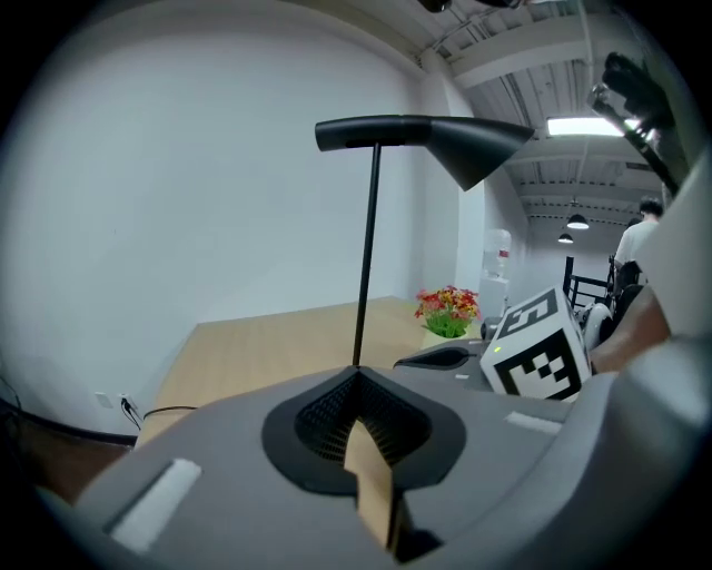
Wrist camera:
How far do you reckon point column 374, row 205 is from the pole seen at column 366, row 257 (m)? Approx. 0.068 m.
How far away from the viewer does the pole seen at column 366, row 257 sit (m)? Approx. 0.214 m.
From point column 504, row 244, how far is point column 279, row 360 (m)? Approx. 1.807 m.
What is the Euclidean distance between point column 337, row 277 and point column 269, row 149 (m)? Approx. 0.614 m.
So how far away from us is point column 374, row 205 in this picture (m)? Approx. 0.199 m.
